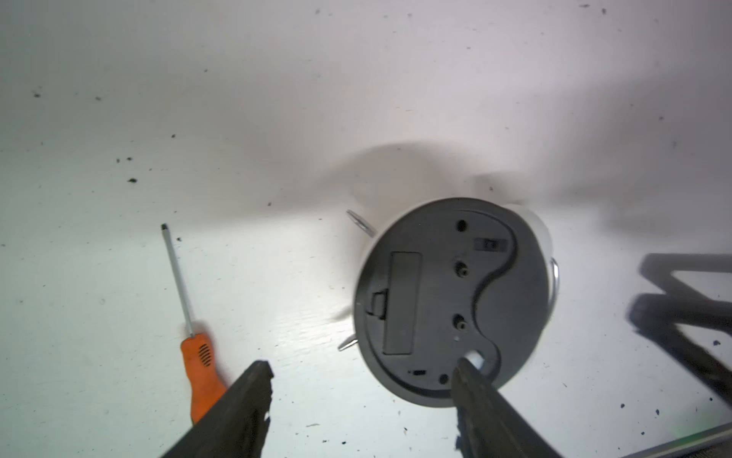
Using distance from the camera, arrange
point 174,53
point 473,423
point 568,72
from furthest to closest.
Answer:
point 568,72
point 174,53
point 473,423

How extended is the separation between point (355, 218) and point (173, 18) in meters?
0.161

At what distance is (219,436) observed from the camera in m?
0.064

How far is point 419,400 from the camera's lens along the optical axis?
0.151 meters

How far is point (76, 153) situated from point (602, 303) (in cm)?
40.6

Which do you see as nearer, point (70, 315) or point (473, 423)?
point (473, 423)

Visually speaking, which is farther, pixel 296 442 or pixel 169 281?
pixel 296 442

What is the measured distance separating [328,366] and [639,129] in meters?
0.303

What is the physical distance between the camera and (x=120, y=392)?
0.181m

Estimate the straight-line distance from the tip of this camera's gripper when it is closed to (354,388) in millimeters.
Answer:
129

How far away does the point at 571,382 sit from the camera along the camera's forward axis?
9.04 inches

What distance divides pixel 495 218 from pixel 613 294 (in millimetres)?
176

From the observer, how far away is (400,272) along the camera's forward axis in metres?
0.141

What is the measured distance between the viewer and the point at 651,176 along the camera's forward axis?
0.212 meters

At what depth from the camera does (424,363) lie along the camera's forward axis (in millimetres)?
150

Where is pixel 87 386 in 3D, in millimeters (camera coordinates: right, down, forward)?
(-191, 105, 178)

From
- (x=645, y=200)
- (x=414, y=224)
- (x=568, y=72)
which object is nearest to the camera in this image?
(x=414, y=224)

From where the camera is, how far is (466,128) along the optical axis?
0.611ft

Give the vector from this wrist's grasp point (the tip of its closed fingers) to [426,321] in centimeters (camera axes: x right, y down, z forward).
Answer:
(3.7, 0.0, 5.1)

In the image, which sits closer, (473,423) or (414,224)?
(473,423)

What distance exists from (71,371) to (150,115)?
172 millimetres

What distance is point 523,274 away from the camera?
14.7 centimetres

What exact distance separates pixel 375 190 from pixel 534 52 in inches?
5.88

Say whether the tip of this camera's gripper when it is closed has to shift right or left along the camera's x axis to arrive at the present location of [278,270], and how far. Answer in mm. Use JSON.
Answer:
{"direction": "left", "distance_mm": 60}

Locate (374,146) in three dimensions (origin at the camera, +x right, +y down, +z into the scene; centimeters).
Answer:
(0.9, -5.2, 18.0)

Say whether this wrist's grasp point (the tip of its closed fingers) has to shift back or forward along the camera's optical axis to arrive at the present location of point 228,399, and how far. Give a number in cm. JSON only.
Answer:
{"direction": "back", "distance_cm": 2.1}

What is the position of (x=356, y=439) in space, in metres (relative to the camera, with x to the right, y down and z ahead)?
(-0.005, 0.163, 0.209)
